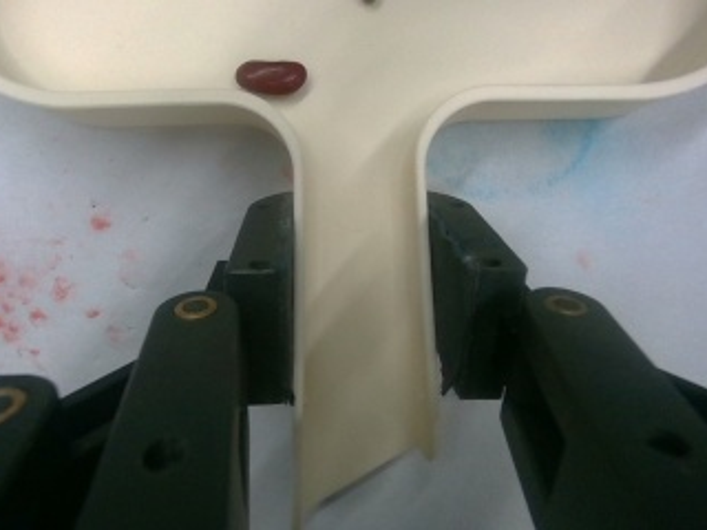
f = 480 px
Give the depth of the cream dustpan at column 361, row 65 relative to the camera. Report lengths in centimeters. 10.7 centimeters
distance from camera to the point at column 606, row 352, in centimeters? 6.3 centimeters
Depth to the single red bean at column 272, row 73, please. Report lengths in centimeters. 10.1 centimeters
